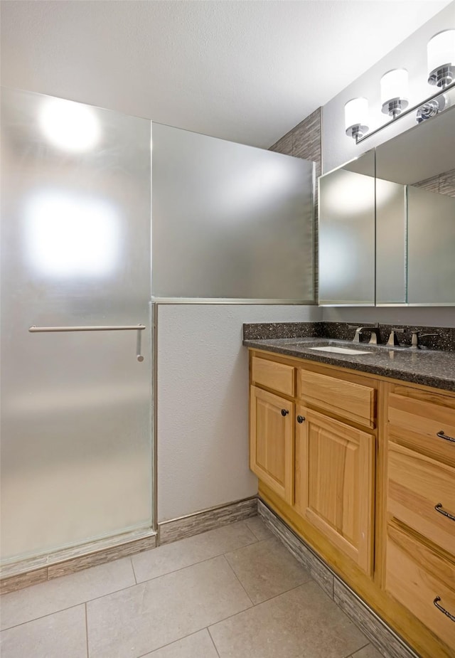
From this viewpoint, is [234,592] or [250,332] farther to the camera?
[250,332]

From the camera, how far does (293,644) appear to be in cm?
117

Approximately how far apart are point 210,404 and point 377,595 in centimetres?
102

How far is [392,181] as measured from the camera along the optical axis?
5.54 ft

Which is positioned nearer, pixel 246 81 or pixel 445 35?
pixel 445 35

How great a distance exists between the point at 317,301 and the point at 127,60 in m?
1.66

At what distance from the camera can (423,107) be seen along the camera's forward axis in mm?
1493

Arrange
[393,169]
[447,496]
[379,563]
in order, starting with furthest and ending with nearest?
1. [393,169]
2. [379,563]
3. [447,496]

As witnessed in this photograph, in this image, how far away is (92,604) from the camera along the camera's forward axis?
1.33 metres

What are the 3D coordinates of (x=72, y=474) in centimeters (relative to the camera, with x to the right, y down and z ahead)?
(-70, 66, 152)

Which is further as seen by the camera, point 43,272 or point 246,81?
point 246,81

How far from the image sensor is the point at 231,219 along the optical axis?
184 cm

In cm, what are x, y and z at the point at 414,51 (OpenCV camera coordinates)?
(86, -128, 156)

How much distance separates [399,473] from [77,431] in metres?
1.29

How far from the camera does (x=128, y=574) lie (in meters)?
1.49

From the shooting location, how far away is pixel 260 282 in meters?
1.94

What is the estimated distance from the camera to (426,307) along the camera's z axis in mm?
1585

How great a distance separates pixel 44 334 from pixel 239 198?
1.20 meters

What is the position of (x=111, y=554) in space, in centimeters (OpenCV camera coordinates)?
(-54, 104, 157)

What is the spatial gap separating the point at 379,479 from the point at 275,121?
2.21m

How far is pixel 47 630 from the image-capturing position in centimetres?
122

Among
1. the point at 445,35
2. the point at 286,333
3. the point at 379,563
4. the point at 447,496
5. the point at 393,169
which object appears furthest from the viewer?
the point at 286,333

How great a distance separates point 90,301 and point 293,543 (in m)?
1.47
